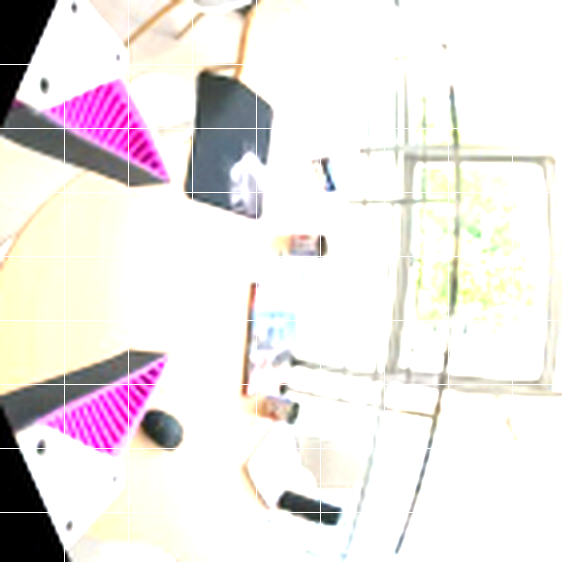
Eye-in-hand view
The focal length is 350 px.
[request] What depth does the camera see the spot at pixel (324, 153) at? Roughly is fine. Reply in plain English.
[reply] Estimated at 1.1 m.
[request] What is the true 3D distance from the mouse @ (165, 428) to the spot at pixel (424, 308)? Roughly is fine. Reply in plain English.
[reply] My estimate is 1.8 m.
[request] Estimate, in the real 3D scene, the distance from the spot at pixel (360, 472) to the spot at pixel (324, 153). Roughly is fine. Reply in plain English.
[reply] About 1.6 m apart.
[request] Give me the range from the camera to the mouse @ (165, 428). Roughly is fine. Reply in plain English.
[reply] Around 0.5 m.
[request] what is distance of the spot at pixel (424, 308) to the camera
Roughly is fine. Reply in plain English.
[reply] I'd say 2.0 m.
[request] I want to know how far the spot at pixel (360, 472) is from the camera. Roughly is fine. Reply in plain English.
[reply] I'd estimate 1.7 m.
